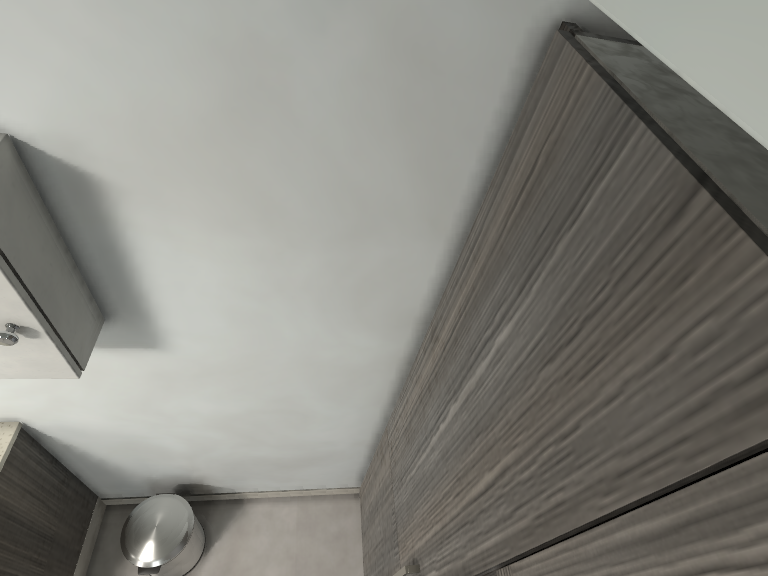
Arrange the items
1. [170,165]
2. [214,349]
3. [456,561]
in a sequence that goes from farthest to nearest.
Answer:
[214,349]
[456,561]
[170,165]

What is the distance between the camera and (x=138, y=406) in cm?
129.0

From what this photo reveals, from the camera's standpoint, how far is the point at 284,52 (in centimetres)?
57.9

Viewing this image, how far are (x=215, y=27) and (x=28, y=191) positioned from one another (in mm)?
413

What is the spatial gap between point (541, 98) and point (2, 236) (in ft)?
2.601

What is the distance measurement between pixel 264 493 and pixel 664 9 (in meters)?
2.271

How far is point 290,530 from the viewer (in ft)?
6.580

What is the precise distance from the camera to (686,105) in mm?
451

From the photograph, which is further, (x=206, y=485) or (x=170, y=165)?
(x=206, y=485)

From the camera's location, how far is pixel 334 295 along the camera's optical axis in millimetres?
977

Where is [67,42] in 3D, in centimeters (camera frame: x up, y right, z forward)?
(31.2, -40.2, 54.7)

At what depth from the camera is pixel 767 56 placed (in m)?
0.077

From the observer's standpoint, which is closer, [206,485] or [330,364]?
[330,364]

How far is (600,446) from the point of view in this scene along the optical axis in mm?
444

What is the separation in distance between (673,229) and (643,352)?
11.3 centimetres

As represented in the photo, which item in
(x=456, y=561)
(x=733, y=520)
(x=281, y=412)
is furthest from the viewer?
(x=281, y=412)

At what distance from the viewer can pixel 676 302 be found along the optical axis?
362 mm

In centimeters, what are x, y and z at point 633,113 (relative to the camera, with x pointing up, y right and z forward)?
(17.0, 24.3, 41.9)

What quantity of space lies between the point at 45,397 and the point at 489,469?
4.020 ft

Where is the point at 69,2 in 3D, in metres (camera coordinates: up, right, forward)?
(0.342, -0.377, 0.516)

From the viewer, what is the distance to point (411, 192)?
2.547ft

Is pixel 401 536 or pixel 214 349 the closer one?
pixel 214 349

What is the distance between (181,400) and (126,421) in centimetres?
23.5
